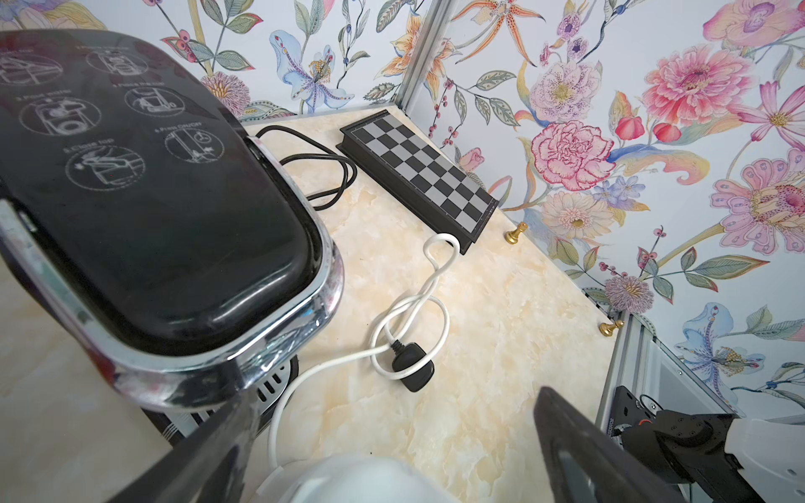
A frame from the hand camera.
Give an estimate of the overall length of the chessboard at x=429, y=184. In cm, please. Answer: Around 31.3 centimetres long.
How far from the camera would you say the chessboard at x=429, y=184 is? In cm, please. Answer: It's roughly 53.8 centimetres from the lens.
